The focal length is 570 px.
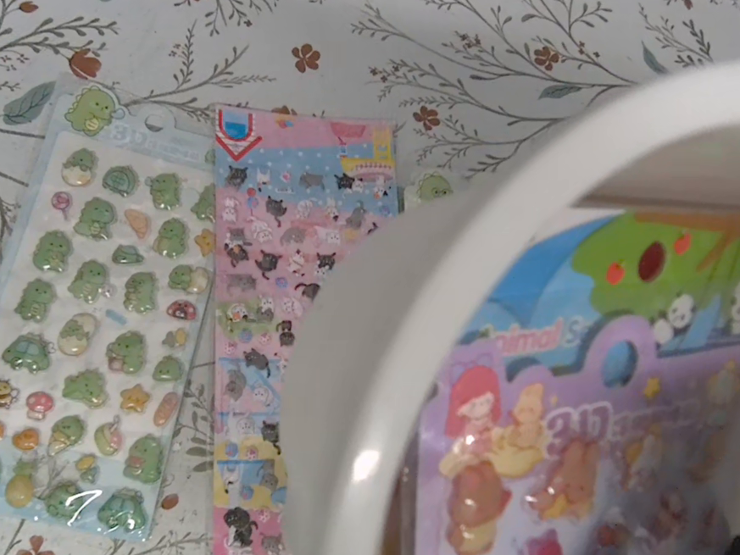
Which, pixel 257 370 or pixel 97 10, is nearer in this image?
pixel 257 370

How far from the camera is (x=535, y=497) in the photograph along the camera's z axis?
0.370ft

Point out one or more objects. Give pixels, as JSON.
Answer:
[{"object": "storage box", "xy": [653, 109]}]

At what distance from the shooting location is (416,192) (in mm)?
314

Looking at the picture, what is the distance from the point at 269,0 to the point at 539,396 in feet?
0.972

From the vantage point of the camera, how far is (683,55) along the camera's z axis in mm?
399

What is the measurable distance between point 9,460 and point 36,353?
4.5cm

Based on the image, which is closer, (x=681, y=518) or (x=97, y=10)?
(x=681, y=518)

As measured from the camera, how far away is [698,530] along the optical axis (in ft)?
0.431

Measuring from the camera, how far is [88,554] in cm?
21.9

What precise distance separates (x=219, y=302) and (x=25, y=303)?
8.7 cm

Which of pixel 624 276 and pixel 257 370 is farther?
pixel 257 370

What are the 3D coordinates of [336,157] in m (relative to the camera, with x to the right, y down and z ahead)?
(-0.019, -0.057, 0.314)

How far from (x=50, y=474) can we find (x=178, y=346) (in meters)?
0.076

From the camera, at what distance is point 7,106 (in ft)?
0.921

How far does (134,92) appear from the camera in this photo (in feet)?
0.983

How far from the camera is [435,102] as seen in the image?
1.122ft

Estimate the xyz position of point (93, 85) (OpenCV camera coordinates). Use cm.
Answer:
(-14.2, -9.0, 29.4)
